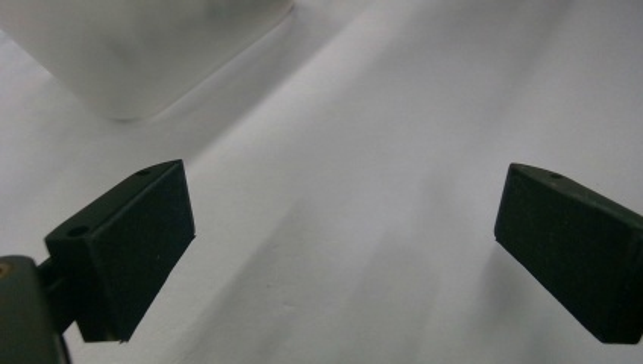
Prompt: Let me know how far beyond the bin at [143, 52] point [56, 93] sits along the viewing direction. A rough figure will do.
Response: around 4 centimetres

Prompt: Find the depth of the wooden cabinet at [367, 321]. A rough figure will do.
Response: no wooden cabinet in view

Prompt: Give me the depth of point [108, 234]. A rough figure will do.
Response: around 6 centimetres

Prompt: Okay, point [498, 132] versus point [81, 302]: which one's closer to the camera?
Response: point [81, 302]

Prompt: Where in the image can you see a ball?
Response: no ball in this image

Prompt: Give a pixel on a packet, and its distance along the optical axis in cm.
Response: no packet in this image

